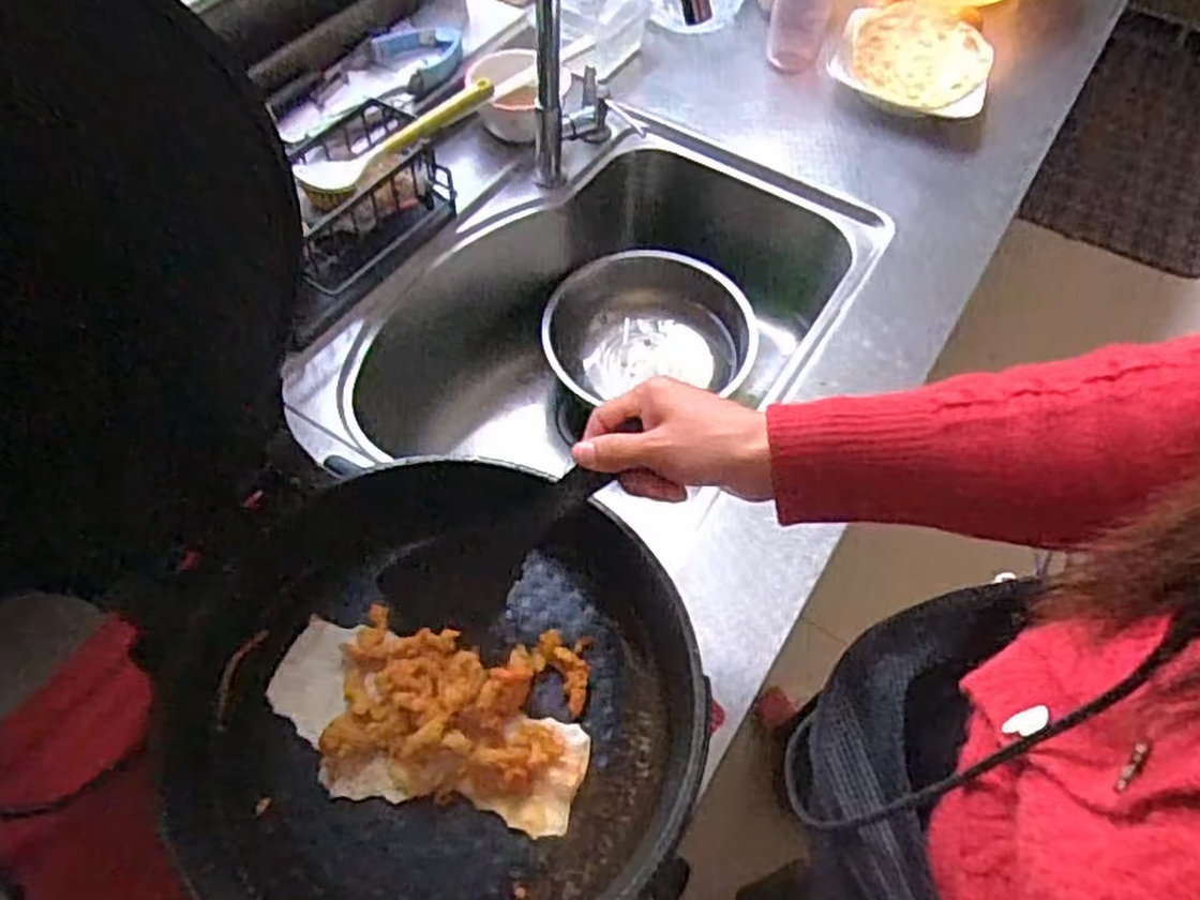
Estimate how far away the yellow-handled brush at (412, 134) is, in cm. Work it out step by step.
Edge pixels: (298, 183), (494, 92)
True size parallel to the image plane: about 20.0 cm
Size in the image = sqrt((494 - 298)^2 + (183 - 92)^2) = 216 px
Focal length: about 830 px
Depth = focal length * true size / size in the image = 830 * 20.0 / 216 = 76.9 cm
